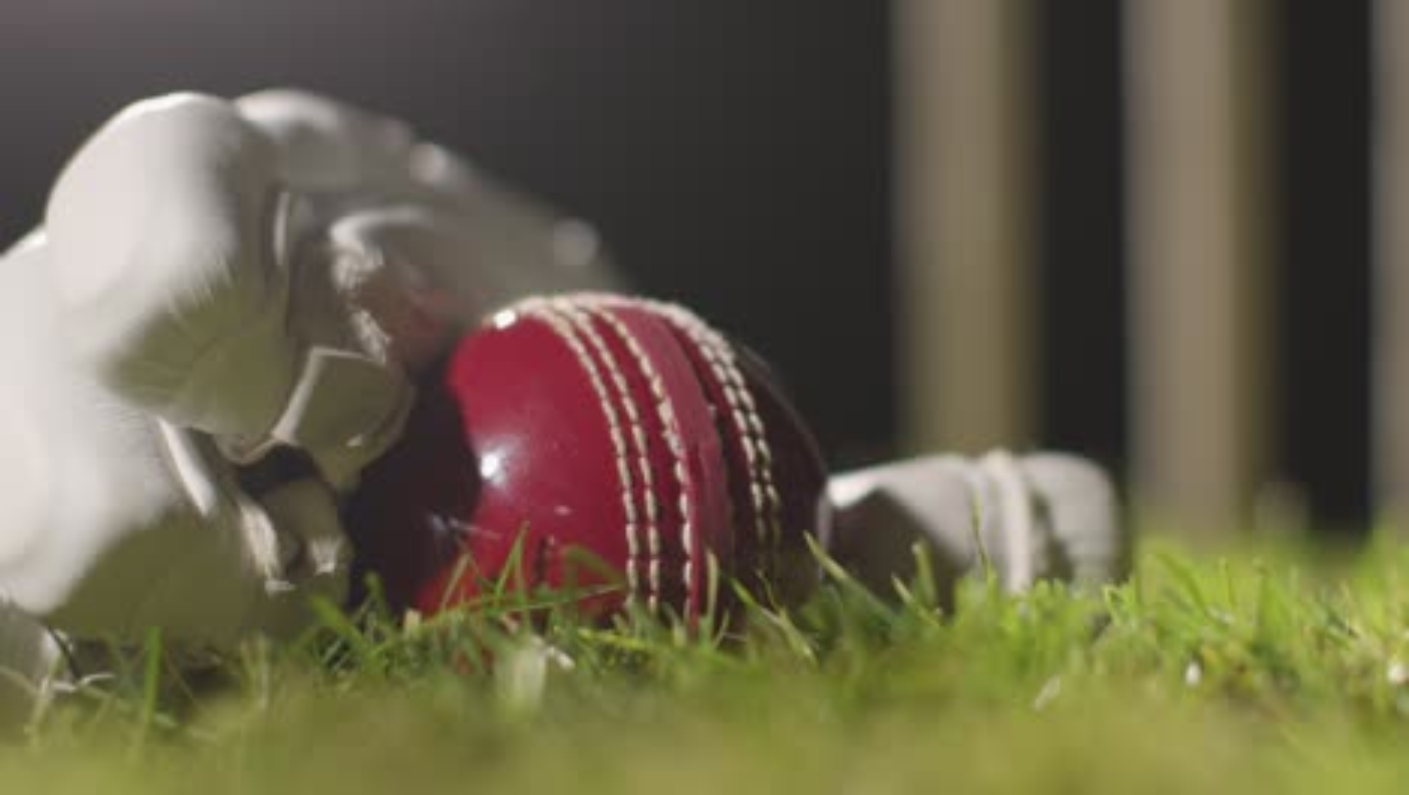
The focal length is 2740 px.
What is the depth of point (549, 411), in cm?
43.0
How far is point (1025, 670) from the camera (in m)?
0.390
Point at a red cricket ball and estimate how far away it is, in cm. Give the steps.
Pixel: (594, 465)
Endpoints: (365, 477), (817, 459)
Apparent size = sqrt((817 - 365)^2 + (477 - 459)^2) = 452 px
Physical size ≈ 7.1 cm
Depth = focal length * physical size / apparent size = 2740 * 7.1 / 452 = 43.0 cm
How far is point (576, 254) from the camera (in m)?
0.569
